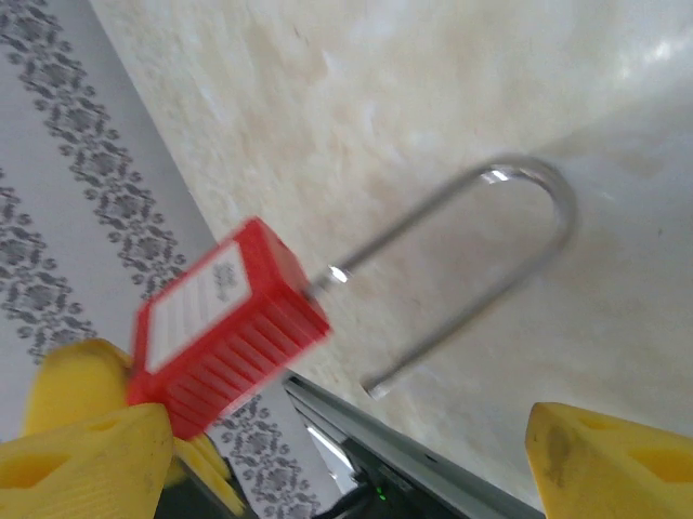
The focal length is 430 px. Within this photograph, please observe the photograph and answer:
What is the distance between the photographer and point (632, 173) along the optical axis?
0.075 m

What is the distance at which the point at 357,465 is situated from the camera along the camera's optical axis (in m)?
0.372

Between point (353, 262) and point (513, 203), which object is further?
point (353, 262)

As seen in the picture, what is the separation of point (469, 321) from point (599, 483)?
0.070m

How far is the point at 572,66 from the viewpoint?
75 mm

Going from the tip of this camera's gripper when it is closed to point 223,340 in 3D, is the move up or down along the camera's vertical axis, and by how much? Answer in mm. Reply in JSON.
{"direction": "up", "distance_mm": 19}

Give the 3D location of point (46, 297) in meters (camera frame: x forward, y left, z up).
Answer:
(0.498, 0.356, -0.040)

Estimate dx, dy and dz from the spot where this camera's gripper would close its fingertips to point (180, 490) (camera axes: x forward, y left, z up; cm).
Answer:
(0.3, 3.9, -1.6)

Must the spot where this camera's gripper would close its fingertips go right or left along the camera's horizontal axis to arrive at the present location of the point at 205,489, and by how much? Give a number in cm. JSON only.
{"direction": "left", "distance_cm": 3.4}

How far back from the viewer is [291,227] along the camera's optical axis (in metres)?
0.244

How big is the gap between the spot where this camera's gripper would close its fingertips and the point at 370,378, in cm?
16.1

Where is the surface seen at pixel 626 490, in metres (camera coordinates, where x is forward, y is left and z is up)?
(0.063, -0.042, -0.034)

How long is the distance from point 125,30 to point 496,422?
433mm

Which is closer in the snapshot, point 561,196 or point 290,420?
point 561,196

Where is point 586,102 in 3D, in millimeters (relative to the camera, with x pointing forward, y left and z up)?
(76, -43, 29)

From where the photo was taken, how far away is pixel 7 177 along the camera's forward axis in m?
0.494

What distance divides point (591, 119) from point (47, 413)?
0.125 m

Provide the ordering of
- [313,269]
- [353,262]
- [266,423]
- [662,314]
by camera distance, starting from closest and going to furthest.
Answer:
[662,314] < [353,262] < [313,269] < [266,423]

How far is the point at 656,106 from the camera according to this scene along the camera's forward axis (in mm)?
67

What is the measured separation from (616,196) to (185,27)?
0.803 feet

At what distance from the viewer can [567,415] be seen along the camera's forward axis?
82 mm

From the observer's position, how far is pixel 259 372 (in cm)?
9.5

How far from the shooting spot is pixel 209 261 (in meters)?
0.113

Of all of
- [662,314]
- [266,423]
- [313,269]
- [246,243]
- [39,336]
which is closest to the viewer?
[662,314]

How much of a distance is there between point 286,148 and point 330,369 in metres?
0.184

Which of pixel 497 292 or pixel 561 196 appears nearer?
pixel 561 196

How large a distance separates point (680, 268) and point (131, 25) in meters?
0.412
